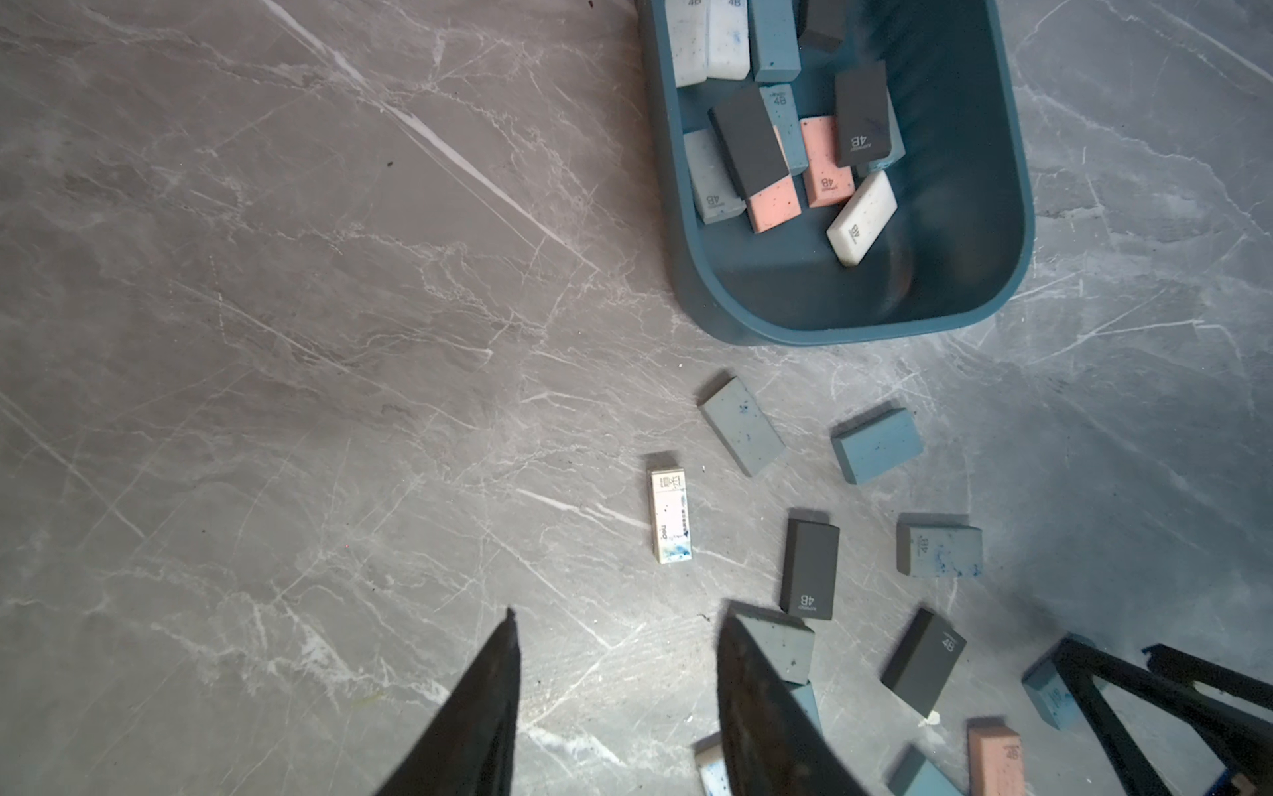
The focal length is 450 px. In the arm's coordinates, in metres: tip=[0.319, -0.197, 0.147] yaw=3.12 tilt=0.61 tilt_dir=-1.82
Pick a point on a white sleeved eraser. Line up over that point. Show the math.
White sleeved eraser: pixel (670, 516)
Going straight down, the gripper lands at: (581, 531)
Offset right in the picture ≈ 0.043 m
Offset up in the picture ≈ 0.008 m
Picture right, in the arm's axes = (cos(yaw), sin(yaw)) = (cos(3.12), sin(3.12)) = (-1.000, 0.022)
Picture up, in the arm's axes = (-sin(yaw), cos(yaw)) = (-0.022, -1.000)
Move = offset right · picture right + offset up · picture up = 0.043 · (-1.000, 0.022) + 0.008 · (-0.022, -1.000) = (-0.043, -0.007) m
Goal = tip + move = (0.319, -0.197) + (-0.043, -0.007) = (0.276, -0.204) m
Distance to move = √((-0.043)² + (-0.007)²) = 0.044 m
Lined up already (within 0.02 m)? 0.044 ≥ 0.02, so no
